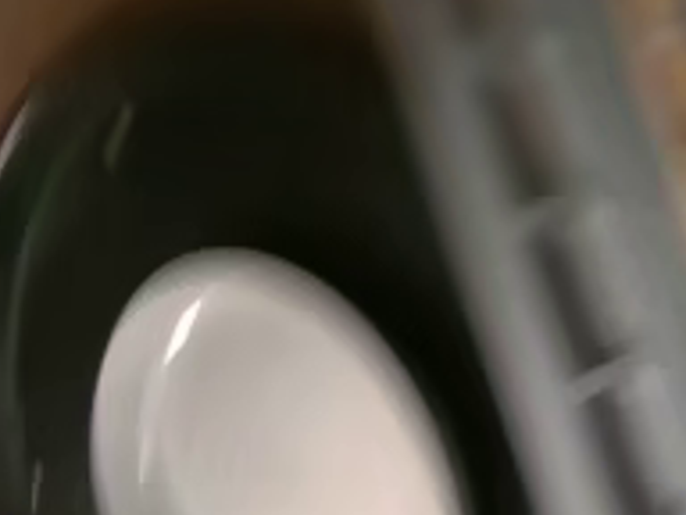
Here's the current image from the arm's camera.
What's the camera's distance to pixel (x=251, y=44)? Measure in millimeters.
420 millimeters.
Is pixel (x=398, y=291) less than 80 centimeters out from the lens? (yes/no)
Yes.
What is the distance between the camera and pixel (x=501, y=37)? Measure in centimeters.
26.6 centimeters.
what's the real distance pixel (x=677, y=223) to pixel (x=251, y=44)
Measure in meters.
0.186 meters.
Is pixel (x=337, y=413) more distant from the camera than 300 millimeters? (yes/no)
Yes.
